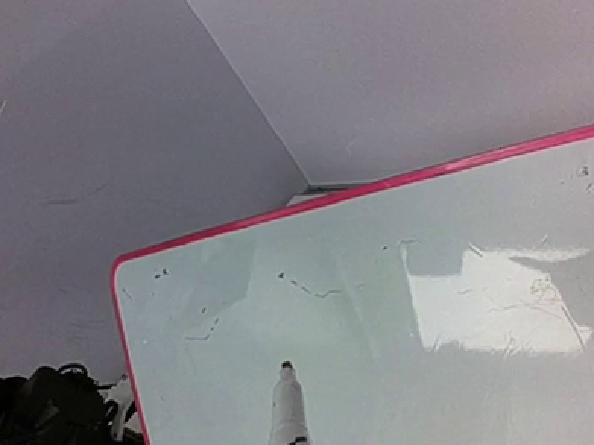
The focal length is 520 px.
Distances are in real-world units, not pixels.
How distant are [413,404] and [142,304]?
21.5cm

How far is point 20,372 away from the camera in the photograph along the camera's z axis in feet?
2.305

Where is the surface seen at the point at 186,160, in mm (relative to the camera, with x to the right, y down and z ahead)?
(-190, -108, 883)

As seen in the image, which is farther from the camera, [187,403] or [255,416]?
[187,403]

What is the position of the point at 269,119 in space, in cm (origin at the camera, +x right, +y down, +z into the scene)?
(-5.1, -19.5, 97.6)

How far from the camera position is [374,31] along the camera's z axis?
0.676 m

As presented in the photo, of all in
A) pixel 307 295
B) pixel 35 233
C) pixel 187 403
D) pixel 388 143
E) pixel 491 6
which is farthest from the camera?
pixel 388 143

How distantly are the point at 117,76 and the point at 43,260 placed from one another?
1.037 ft

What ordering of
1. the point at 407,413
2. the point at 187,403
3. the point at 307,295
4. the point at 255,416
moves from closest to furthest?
the point at 407,413 → the point at 307,295 → the point at 255,416 → the point at 187,403

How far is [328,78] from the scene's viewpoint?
801 mm

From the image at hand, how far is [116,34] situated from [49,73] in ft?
0.436

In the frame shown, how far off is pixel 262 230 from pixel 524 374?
0.166 metres

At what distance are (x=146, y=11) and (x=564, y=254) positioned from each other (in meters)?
0.805

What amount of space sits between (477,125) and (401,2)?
0.641 feet

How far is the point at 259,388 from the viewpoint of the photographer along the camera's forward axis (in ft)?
1.048

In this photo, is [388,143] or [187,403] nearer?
[187,403]

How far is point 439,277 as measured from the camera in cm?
25.1

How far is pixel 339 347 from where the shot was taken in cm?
28.5

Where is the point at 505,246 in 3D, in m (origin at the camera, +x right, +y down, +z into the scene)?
(0.098, 0.011, 0.233)

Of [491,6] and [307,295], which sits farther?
[491,6]

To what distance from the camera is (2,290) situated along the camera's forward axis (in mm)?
689

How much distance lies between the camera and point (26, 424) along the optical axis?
15.53 inches

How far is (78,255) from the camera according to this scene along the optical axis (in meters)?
0.767
